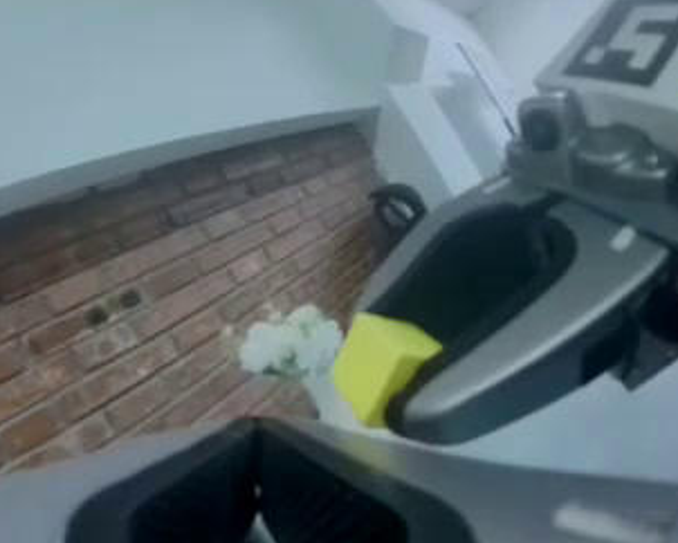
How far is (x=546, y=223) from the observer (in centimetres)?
14.2

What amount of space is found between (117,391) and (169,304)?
0.197 m

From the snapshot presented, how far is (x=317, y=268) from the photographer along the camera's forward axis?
0.921m

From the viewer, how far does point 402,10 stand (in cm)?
128.6

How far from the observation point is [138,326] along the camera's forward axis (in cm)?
55.3

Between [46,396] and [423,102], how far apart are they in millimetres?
1645

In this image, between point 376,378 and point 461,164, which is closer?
point 376,378

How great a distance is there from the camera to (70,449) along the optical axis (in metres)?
0.420

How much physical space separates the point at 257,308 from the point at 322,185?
0.468 metres

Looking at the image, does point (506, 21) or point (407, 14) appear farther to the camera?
point (506, 21)

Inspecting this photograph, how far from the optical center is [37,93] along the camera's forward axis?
1.263 feet

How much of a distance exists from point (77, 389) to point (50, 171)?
38.1 centimetres

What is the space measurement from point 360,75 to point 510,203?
132.6 cm

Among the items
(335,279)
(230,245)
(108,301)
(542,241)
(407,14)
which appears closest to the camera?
(542,241)

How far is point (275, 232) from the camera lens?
0.846 meters

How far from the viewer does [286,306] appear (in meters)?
0.814

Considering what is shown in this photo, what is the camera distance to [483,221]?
15.9cm

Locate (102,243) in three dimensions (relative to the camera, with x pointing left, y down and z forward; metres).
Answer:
(0.442, -0.051, 0.533)

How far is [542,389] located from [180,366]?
63.1 cm

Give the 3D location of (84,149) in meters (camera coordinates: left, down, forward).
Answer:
(0.415, -0.209, 0.437)

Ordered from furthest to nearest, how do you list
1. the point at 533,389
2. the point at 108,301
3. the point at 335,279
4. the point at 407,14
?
the point at 407,14
the point at 335,279
the point at 108,301
the point at 533,389

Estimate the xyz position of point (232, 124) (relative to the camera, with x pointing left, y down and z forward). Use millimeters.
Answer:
(226, -333, 690)
